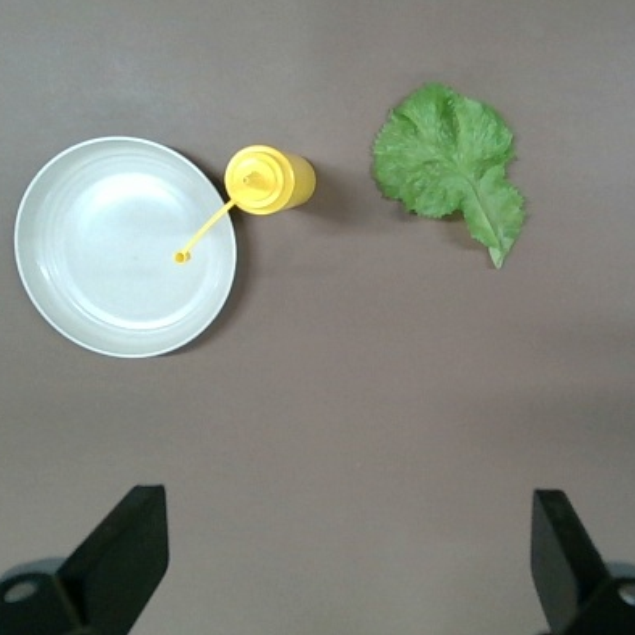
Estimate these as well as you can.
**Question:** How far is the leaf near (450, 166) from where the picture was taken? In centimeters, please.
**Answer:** It's about 55.4 cm away.

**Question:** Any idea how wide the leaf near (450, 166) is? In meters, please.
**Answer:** Best guess: 0.146 m.

